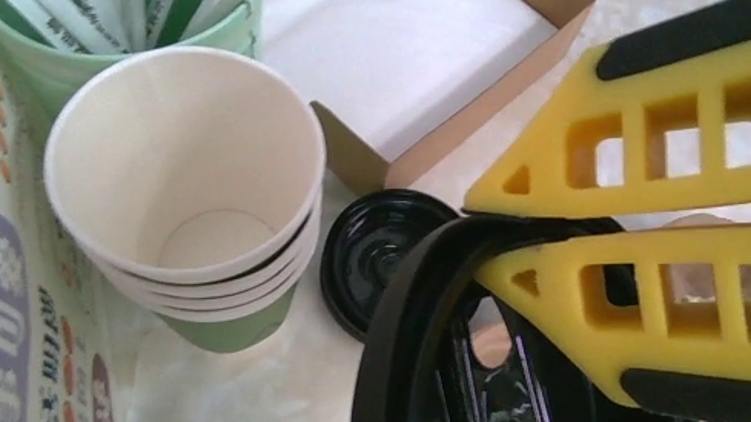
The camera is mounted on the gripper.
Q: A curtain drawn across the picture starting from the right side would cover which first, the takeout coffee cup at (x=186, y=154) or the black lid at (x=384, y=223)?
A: The black lid.
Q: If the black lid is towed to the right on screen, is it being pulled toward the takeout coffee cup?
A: No.
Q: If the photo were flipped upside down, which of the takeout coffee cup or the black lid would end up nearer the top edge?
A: The black lid.
